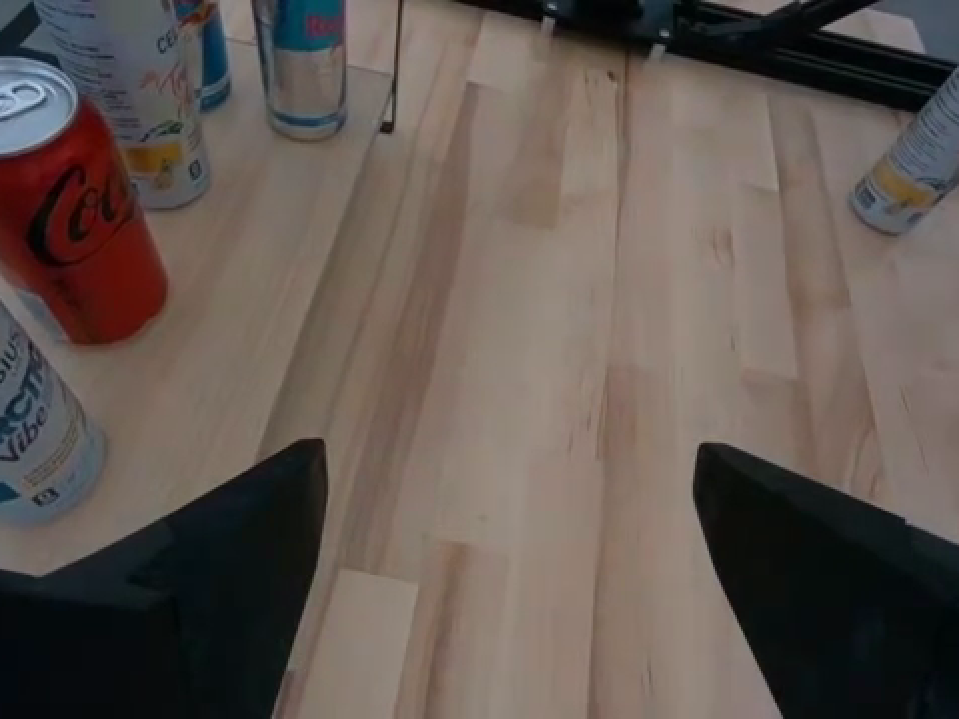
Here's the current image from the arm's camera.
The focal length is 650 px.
If a gradient fades the image to black at its bottom edge, which of the blue can at pixel column 286, row 42 or the red can at pixel column 18, row 156 would be dimmed more?
Answer: the red can
To approach the red can at pixel column 18, row 156 from the side away from the blue can at pixel column 286, row 42, do I come in from the right or left, in the camera view?
Answer: left
Ranked by vertical place in the image, with rank 1 nearest the top edge, which of the blue can at pixel column 286, row 42 or the red can at pixel column 18, row 156 has the lower-numbered rank?
Answer: the blue can
If the gripper's shell got scuffed by the red can at pixel column 18, row 156, which side, right or left in the camera's view, would the scuff most likely be on?
Answer: left
